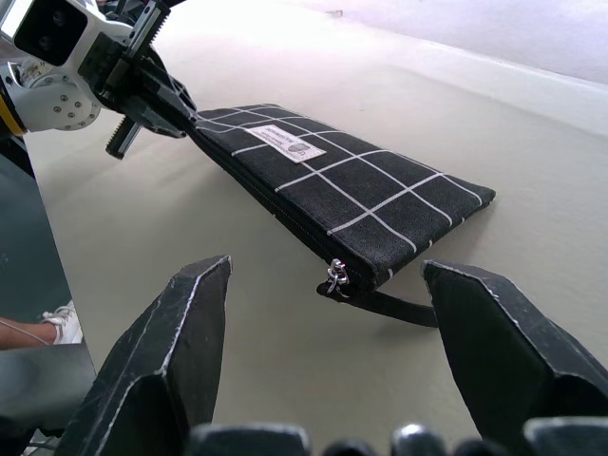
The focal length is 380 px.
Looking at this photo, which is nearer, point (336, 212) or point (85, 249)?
point (336, 212)

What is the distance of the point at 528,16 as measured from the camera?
1.066 ft

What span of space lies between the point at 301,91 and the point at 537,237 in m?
0.243

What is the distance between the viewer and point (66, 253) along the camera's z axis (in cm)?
28.8

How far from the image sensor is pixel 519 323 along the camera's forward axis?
0.065m

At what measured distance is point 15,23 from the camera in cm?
20.8

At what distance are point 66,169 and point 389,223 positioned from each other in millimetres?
345

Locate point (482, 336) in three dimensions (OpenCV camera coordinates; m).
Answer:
(0.036, 0.022, 0.073)

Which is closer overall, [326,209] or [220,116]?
[326,209]

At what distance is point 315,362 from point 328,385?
12 millimetres

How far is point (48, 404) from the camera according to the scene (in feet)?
1.214

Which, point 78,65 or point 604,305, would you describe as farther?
point 78,65

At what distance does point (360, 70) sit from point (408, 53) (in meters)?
0.046

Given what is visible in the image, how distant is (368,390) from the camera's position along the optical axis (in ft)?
0.531

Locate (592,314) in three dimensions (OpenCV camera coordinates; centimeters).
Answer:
(12.7, 3.8, 16.1)

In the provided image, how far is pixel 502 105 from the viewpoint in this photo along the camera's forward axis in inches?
10.47

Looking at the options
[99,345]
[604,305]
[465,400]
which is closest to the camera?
[465,400]

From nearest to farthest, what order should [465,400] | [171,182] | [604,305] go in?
1. [465,400]
2. [604,305]
3. [171,182]

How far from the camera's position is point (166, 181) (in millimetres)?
310

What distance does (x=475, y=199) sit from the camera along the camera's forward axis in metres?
0.201

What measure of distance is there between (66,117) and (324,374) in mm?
313

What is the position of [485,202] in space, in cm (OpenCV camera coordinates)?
(10.3, -1.3, 20.6)

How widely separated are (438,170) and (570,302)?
4.25 inches
